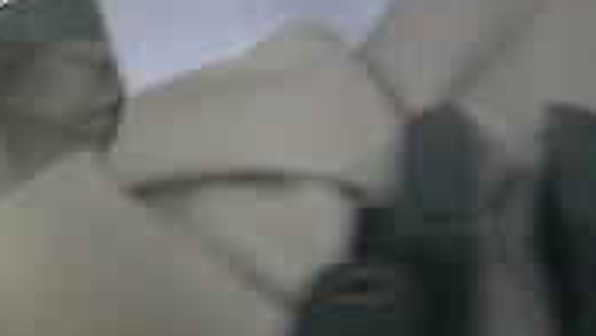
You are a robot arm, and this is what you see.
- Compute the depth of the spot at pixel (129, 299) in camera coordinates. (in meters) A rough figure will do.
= 0.12
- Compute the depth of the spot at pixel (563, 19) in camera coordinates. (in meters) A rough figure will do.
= 0.12
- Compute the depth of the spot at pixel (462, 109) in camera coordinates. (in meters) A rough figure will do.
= 0.11
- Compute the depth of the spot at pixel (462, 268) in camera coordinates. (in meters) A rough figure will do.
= 0.08
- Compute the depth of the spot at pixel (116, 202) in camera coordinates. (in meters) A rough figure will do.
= 0.13
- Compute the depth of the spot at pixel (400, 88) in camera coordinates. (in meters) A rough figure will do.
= 0.13
